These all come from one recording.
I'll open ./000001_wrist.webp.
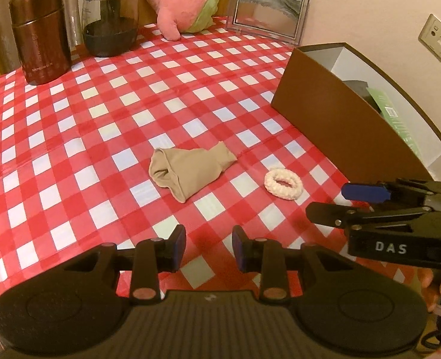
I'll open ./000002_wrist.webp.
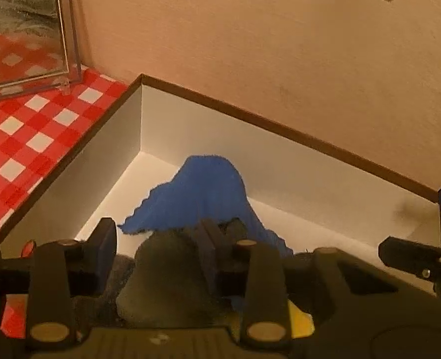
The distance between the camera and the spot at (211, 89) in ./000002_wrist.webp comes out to 46.9 cm.
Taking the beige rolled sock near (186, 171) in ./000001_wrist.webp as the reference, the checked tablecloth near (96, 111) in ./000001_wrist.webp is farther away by 4.1 cm.
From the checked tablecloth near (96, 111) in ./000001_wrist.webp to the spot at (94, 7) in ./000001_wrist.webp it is 23.0 cm.
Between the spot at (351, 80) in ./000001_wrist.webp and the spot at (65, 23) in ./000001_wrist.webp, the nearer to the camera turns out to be the spot at (65, 23) in ./000001_wrist.webp.
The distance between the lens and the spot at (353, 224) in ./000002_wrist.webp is 39.1 cm.
